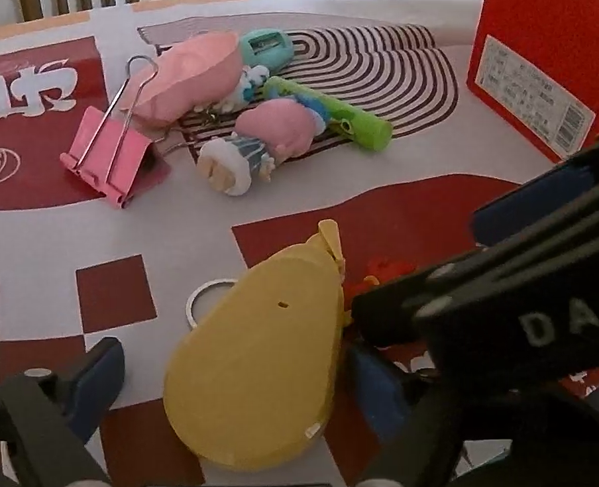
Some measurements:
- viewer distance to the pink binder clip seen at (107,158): 0.215 metres
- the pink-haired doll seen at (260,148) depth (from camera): 0.222 metres
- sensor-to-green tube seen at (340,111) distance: 0.249 metres
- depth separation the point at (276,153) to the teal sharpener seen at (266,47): 0.074 metres
